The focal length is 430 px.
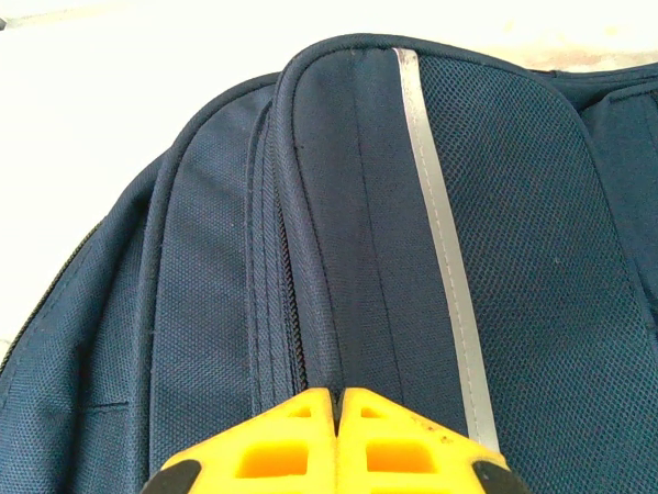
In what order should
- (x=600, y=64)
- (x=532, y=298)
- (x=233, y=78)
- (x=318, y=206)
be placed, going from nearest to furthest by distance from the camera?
(x=318, y=206)
(x=532, y=298)
(x=600, y=64)
(x=233, y=78)

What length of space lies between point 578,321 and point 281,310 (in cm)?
11.9

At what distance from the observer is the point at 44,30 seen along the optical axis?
0.61 meters

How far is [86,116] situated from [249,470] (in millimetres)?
574

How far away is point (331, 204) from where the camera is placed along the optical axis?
130mm

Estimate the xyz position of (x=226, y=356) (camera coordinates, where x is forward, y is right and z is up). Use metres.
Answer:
(0.123, -0.029, -0.031)

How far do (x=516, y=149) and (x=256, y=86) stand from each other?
0.11 meters

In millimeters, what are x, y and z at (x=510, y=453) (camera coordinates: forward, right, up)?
(145, 62, -71)

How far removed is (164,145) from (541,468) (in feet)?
1.48

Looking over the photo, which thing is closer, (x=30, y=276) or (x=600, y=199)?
(x=600, y=199)

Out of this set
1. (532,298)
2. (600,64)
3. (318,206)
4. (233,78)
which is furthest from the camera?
(233,78)

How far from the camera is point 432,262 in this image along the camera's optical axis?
15.0 centimetres

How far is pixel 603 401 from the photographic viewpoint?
0.16 metres

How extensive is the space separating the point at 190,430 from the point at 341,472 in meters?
0.07

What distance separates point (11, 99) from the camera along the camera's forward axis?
0.59 meters

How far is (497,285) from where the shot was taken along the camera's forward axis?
0.516 ft

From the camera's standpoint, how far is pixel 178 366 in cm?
12.1

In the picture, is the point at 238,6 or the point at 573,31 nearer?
the point at 573,31

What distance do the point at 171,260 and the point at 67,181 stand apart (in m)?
0.46

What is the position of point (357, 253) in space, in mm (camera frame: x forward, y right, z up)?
(135, 9, -2)

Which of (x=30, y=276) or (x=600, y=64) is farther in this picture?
(x=30, y=276)

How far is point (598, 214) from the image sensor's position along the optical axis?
0.18 metres

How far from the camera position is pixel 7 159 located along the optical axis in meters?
0.56
